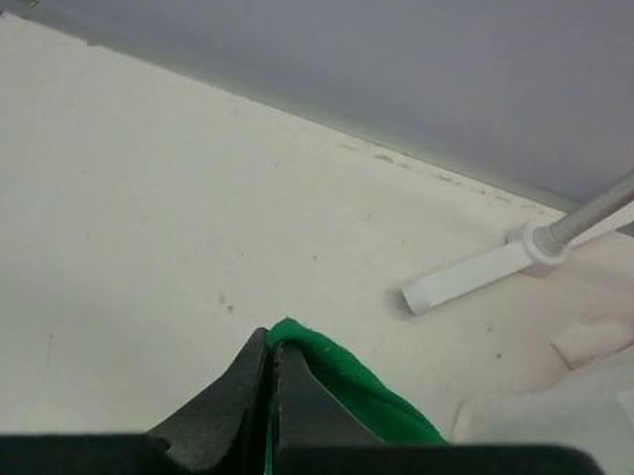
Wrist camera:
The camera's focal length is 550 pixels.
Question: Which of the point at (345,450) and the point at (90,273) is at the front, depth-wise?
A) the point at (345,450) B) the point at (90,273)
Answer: A)

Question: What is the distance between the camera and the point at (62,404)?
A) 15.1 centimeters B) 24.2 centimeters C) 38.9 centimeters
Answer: C)

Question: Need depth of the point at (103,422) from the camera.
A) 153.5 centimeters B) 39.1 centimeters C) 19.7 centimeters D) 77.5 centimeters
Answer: B)

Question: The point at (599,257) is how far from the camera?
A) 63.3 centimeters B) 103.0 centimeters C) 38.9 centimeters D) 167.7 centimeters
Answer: A)

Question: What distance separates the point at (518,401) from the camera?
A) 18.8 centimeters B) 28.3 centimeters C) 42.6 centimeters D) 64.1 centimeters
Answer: C)

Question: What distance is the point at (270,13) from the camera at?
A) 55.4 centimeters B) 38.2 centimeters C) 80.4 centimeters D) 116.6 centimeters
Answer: A)

